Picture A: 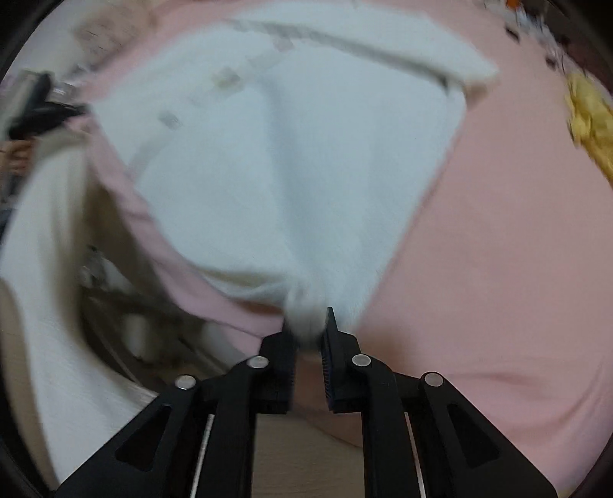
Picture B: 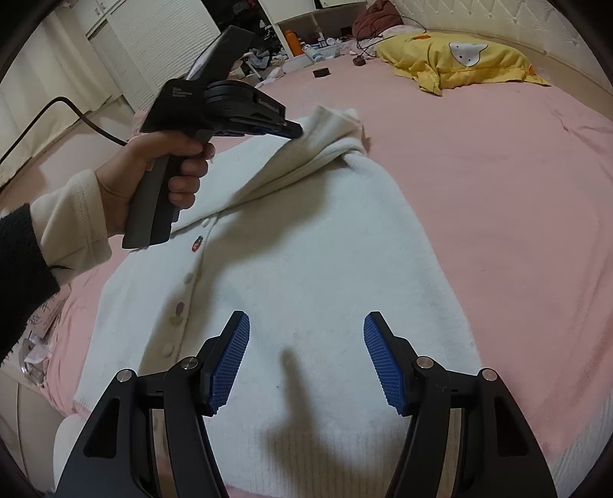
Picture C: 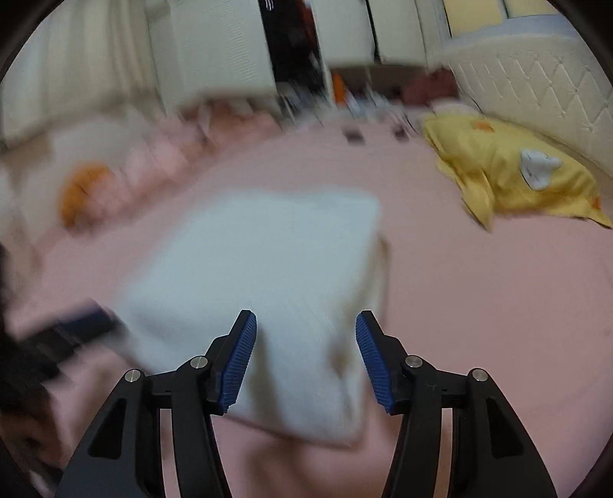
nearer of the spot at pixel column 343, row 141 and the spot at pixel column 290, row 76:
spot at pixel column 343, row 141
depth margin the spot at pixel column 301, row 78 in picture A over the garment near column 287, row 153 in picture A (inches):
1.1
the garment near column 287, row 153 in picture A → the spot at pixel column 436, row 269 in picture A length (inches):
5.6
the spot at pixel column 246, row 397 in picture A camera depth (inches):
2.4
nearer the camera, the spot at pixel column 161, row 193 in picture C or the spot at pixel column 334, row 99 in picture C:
spot at pixel column 161, row 193 in picture C
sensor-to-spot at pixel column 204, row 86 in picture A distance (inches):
8.9
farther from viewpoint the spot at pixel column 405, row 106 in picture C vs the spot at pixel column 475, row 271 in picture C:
spot at pixel column 405, row 106 in picture C
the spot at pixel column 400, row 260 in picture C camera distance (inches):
9.7
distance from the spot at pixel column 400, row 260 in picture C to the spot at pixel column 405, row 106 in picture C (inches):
45.5
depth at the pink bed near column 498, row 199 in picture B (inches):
6.4
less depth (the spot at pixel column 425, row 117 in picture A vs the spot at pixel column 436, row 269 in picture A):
spot at pixel column 436, row 269 in picture A
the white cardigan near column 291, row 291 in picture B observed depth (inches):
7.2
